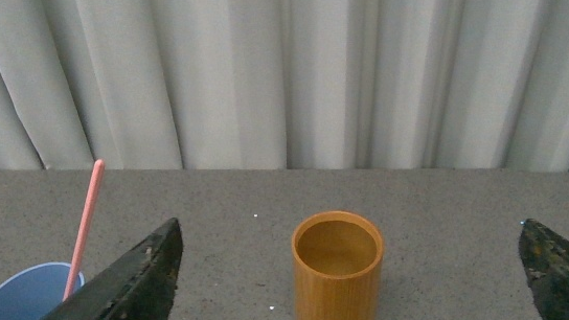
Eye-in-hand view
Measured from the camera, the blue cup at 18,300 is 0.37 m away.
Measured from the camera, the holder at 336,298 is 0.36 m away.
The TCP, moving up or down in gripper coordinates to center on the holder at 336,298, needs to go 0.23 m down.
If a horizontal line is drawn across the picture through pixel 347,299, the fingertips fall above it.
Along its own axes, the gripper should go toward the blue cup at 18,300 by 0.27 m to the left and 0.24 m down.
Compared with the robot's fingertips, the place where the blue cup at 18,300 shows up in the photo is lower.
